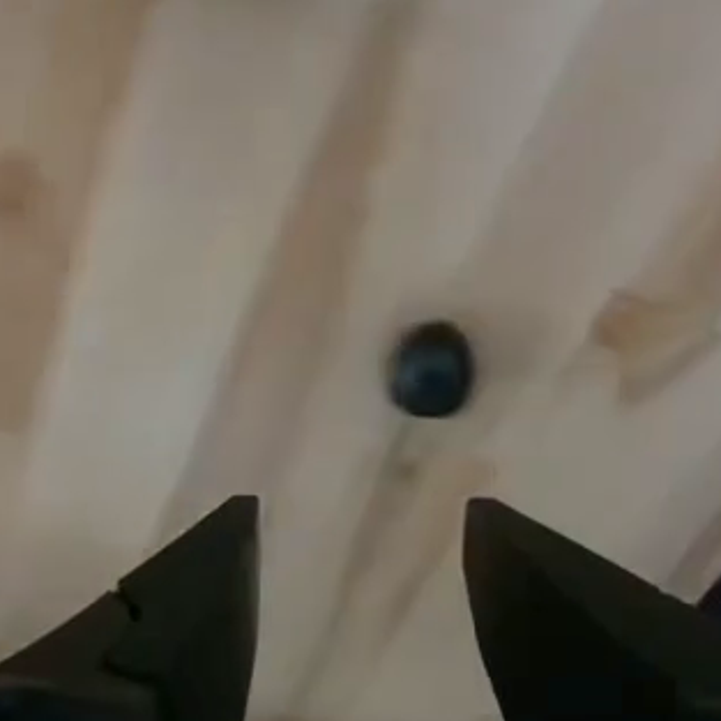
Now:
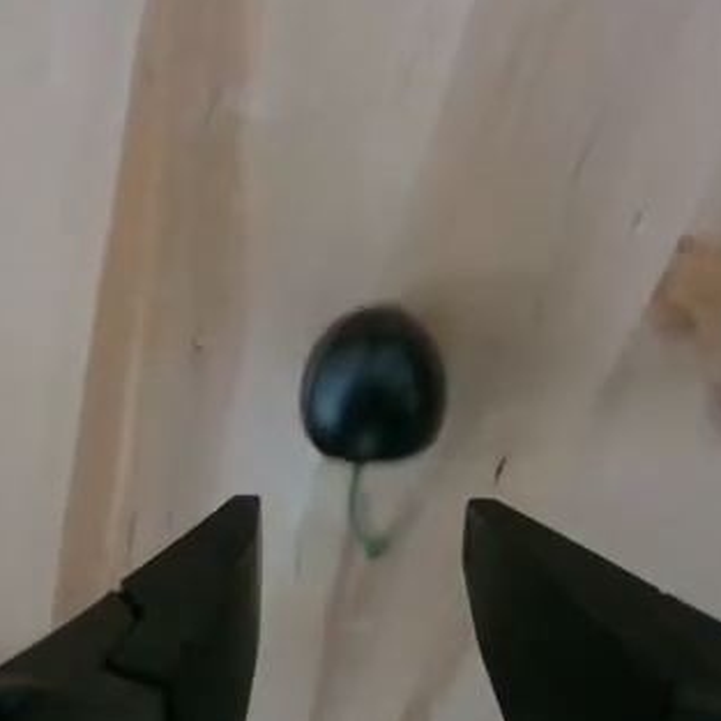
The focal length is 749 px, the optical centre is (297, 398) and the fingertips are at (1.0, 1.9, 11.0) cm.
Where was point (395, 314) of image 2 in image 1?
[449, 328]
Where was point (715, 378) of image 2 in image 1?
[623, 375]
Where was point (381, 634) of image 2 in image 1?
[396, 533]
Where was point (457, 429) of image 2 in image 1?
[472, 399]
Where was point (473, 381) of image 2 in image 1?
[486, 369]
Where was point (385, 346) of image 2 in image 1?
[447, 347]
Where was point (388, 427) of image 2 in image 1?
[438, 398]
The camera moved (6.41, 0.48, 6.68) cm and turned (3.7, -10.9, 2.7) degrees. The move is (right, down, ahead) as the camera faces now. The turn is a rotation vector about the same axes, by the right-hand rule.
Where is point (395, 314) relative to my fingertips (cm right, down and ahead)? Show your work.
Same point in image 1: (449, 328)
Lens distortion: small
With the camera's turn undone = (449, 328) rotated by (-3.7, 10.9, -2.7) degrees = (602, 363)
Shift in x = 602 − 395 = 207 px
Pixels from centre = 602 − 297 = 305 px
Depth = (focal length × move right − pixels from centre × move ahead) ÷ shift = (749 × 6.41 − 305 × 6.68) ÷ 207 = (4801.09 − 2037.4) ÷ 207 = 2763.69 ÷ 207 = 13.4 cm
Right of the camera = (x − centre x) × depth ÷ focal length = (395 − 297) × 13.4 ÷ 749 = 1.8 cm
Down from the camera = (y − centre y) × depth ÷ focal length = (314 − 398) × 13.4 ÷ 749 = -1.5 cm
Offset = (right, down, depth) − fingertips = (1.8, -1.5, 13.4) − (1.0, 1.9, 11.0) = (0.8, -3.4, 2.4) cm
Between the fingers? no
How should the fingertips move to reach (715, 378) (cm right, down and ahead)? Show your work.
Same point in image 1: (623, 375)
Lens distortion: small
With the camera's turn undone = (623, 375) rotated by (-3.7, 10.9, -2.7) degrees = (809, 403)
Shift in x = 809 − 715 = 94 px
Pixels from centre = 809 − 297 = 512 px
Depth = (focal length × move right − pixels from centre × move ahead) ÷ shift = (749 × 6.41 − 512 × 6.68) ÷ 94 = (4801.09 − 3420.16) ÷ 94 = 1380.93 ÷ 94 = 14.7 cm
Right of the camera = (x − centre x) × depth ÷ focal length = (715 − 297) × 14.7 ÷ 749 = 8.2 cm
Down from the camera = (y − centre y) × depth ÷ focal length = (378 − 398) × 14.7 ÷ 749 = -0.4 cm
Offset = (right, down, depth) − fingertips = (8.2, -0.4, 14.7) − (1.0, 1.9, 11.0) = (7.2, -2.3, 3.7) cm
Between the fingers? no
